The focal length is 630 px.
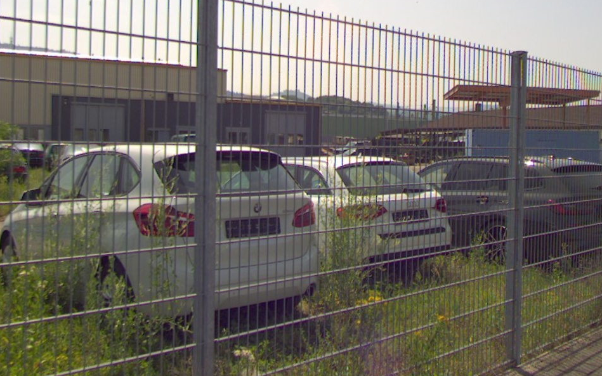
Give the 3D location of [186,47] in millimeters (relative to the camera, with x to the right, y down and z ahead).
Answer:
(-460, -543, 2506)

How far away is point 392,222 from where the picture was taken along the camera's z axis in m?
6.60

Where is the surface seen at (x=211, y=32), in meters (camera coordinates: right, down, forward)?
(-0.37, -0.62, 2.55)

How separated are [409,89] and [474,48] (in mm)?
688

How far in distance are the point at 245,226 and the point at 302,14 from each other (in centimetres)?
232

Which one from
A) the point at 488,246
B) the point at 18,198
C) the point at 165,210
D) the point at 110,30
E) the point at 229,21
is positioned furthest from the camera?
the point at 488,246

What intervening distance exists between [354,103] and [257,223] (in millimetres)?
2091

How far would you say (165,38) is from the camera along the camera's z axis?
2.46 meters

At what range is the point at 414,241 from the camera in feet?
21.7

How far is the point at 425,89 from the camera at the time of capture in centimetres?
353

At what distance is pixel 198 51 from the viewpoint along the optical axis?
255 cm

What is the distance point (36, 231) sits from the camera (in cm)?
538

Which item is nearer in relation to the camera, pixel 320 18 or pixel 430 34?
pixel 320 18

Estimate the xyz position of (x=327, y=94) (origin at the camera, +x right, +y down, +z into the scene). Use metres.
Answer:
(0.13, -0.43, 3.01)

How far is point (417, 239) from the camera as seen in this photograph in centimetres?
667

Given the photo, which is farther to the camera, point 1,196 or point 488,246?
point 488,246

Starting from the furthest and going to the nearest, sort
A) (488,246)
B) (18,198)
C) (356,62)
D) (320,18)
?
1. (488,246)
2. (356,62)
3. (320,18)
4. (18,198)

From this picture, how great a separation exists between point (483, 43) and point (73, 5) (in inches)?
99.1

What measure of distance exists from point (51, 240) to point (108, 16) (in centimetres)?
323

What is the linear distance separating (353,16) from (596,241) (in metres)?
3.39

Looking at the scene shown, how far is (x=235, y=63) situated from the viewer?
8.38ft

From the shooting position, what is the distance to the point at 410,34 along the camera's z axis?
3370 mm

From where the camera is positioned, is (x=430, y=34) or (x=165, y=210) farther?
(x=165, y=210)
